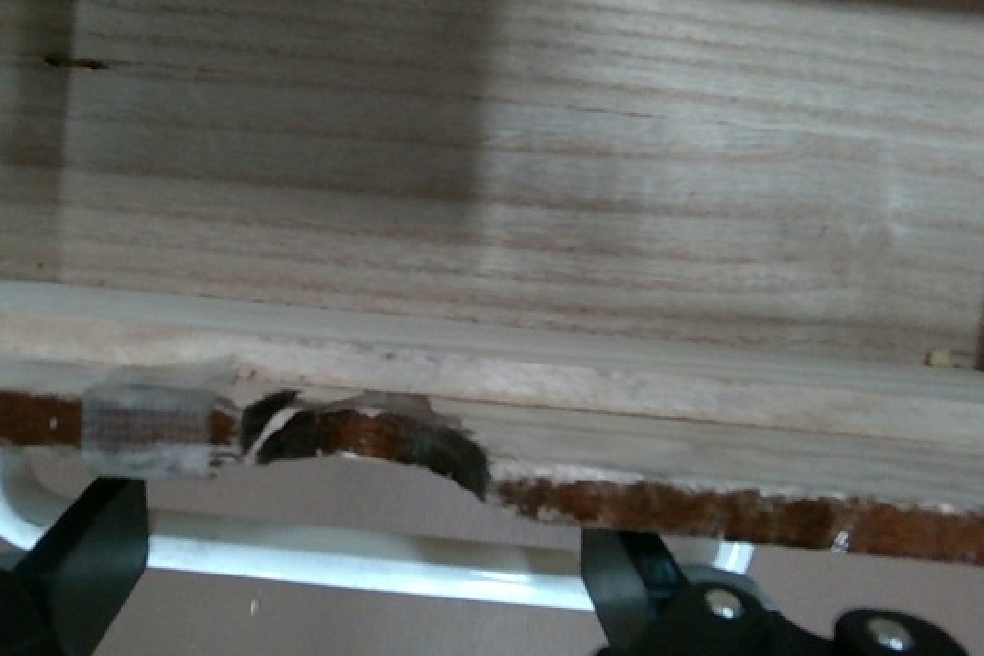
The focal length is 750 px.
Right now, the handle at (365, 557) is 1 centimeter from the gripper tips.
